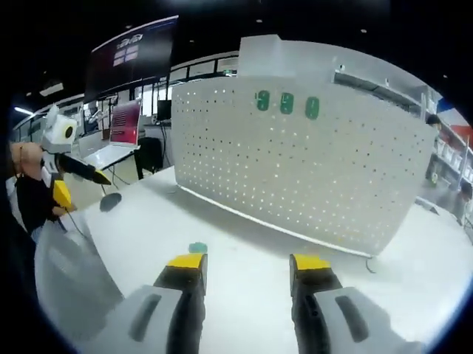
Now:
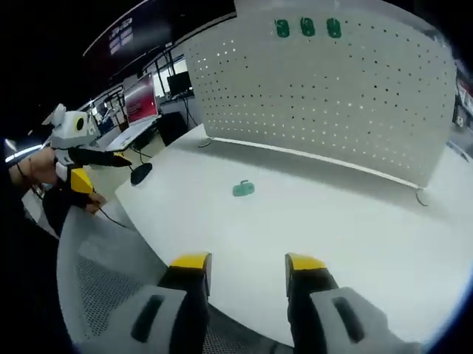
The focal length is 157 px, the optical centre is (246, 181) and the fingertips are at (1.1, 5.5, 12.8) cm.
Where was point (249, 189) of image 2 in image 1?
[202, 249]
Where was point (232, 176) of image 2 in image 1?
[189, 232]
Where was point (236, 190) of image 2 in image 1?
[191, 248]
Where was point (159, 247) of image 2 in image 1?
[117, 278]
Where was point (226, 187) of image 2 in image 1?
[182, 242]
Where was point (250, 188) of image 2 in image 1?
[204, 248]
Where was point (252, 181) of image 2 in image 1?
[206, 242]
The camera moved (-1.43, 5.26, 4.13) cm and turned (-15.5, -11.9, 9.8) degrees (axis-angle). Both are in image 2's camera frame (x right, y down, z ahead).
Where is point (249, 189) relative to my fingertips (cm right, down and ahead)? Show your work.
In image 1: (202, 249)
Lens distortion: too large to triangulate
Depth by eye ~ 31.9 cm
Right of the camera ~ 0.6 cm
Down from the camera ~ 1.8 cm
From the fingertips = (right, down, depth) - fingertips = (0.6, 1.8, 31.9) - (1.1, 5.5, 12.8) = (-0.5, -3.7, 19.1) cm
If I closed now, would that point be between the fingertips? no
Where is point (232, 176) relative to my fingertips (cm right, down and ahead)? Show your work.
In image 1: (189, 232)
Lens distortion: too large to triangulate
Depth by eye ~ 36.9 cm
Right of the camera = (x - centre x) * depth / focal length = (232 - 246) * 36.9 / 157 = -3.3 cm
Down from the camera = (y - centre y) * depth / focal length = (176 - 181) * 36.9 / 157 = -1.2 cm
From the fingertips = (right, down, depth) - fingertips = (-3.3, -1.2, 36.9) - (1.1, 5.5, 12.8) = (-4.4, -6.7, 24.1) cm
If I closed now, would that point be between the fingertips? no
